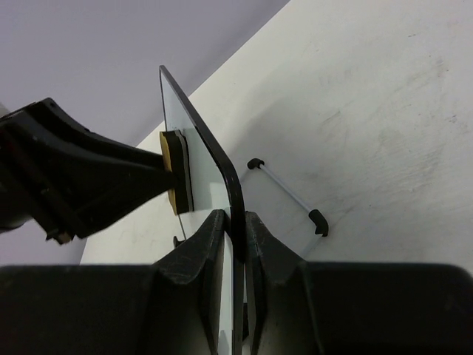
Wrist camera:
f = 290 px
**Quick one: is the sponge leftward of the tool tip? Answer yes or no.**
yes

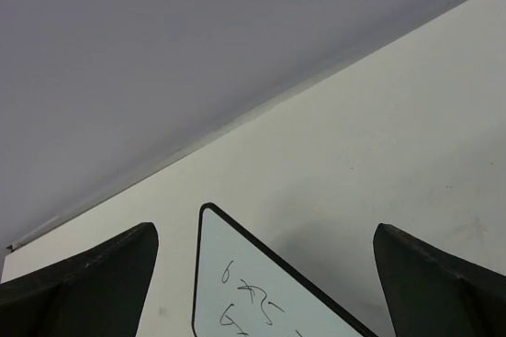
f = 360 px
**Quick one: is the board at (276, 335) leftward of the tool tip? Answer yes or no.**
no

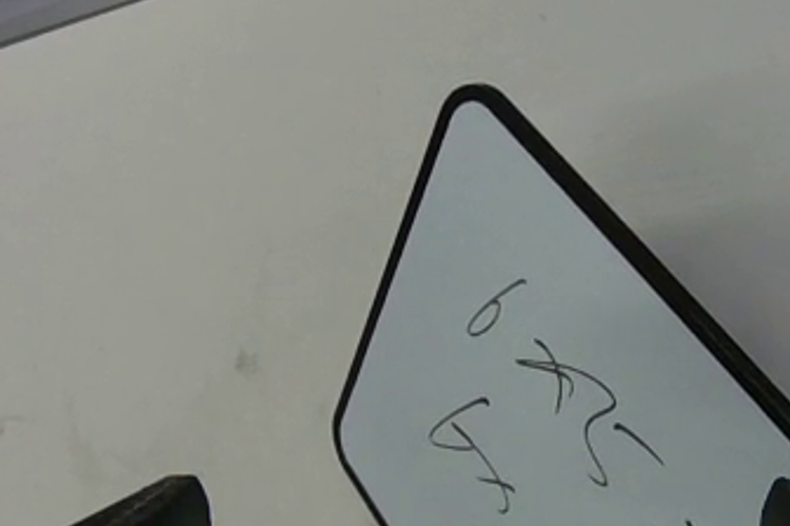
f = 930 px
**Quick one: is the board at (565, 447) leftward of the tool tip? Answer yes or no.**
no

